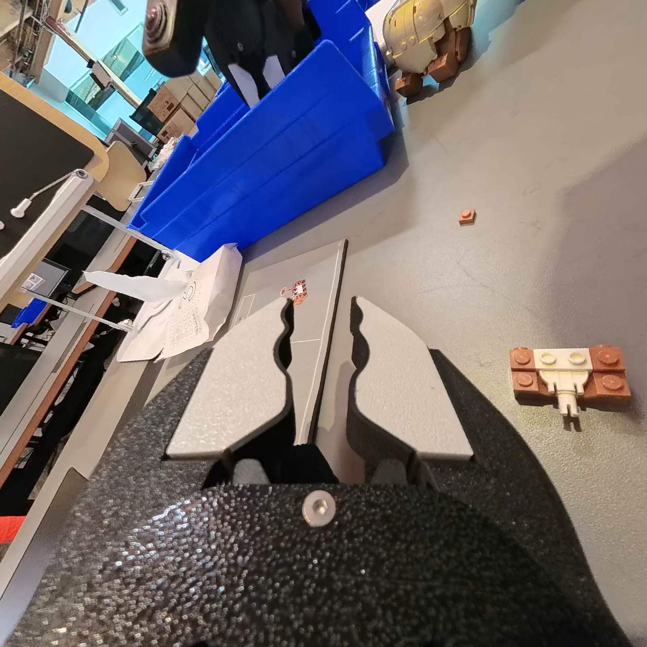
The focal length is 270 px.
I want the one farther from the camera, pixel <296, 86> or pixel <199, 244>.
My answer is pixel <199, 244>.

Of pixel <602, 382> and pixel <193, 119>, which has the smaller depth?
That's pixel <602, 382>.

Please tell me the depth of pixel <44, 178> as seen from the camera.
Depth: 359 mm.

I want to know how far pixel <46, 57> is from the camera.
About 4839 mm from the camera.

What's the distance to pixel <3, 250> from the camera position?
Maybe 329 mm.

